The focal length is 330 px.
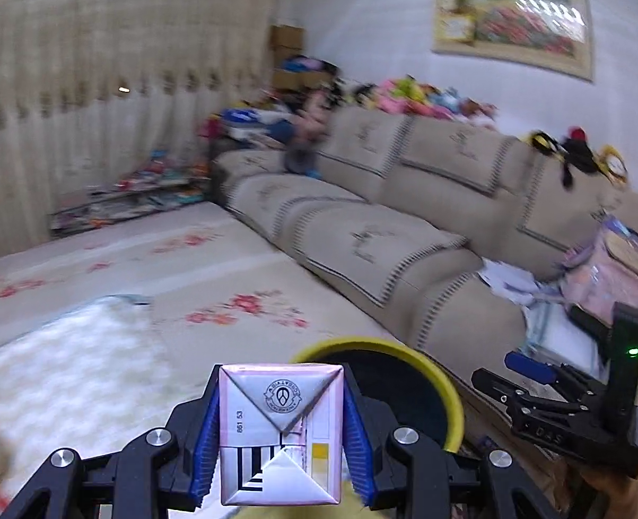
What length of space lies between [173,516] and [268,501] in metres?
0.177

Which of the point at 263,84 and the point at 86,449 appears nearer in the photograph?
the point at 86,449

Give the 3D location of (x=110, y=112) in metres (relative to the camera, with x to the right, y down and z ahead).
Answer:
(-1.607, -1.250, 2.038)

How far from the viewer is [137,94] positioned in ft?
6.896

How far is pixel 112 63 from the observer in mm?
1846

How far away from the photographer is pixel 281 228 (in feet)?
5.414

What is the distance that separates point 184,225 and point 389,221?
131.7cm

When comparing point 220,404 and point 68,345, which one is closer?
point 220,404

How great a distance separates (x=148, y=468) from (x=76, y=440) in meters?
0.263

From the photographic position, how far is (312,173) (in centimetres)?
222.1

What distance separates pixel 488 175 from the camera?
135.1 cm

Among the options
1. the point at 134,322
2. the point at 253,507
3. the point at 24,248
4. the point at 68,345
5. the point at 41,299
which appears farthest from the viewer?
the point at 24,248

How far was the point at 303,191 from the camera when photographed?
5.784 feet

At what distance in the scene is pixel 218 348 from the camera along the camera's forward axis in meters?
1.059

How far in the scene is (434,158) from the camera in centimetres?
157.8

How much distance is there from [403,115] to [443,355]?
1441mm

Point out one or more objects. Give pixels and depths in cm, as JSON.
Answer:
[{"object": "pink drink carton", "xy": [279, 434], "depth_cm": 8.7}, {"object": "yellow-rimmed bin", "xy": [385, 345], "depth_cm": 44.9}]

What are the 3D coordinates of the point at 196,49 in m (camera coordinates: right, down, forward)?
(-0.941, -1.806, 2.195)
